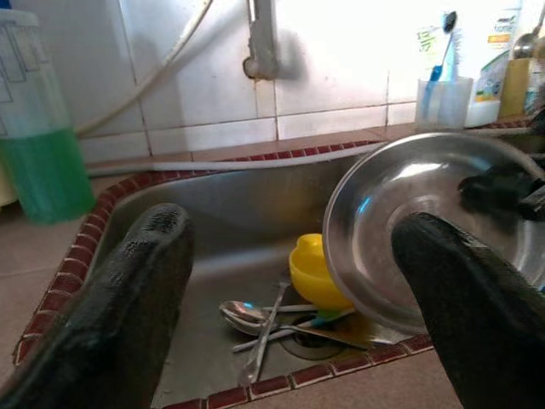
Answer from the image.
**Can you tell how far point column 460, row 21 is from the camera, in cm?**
50.4 cm

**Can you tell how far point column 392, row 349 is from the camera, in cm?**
16.6 cm

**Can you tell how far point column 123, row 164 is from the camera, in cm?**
46.3 cm

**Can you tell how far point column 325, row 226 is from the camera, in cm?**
32.0 cm

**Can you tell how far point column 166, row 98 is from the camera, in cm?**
47.0 cm

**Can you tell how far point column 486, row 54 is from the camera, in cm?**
49.2 cm

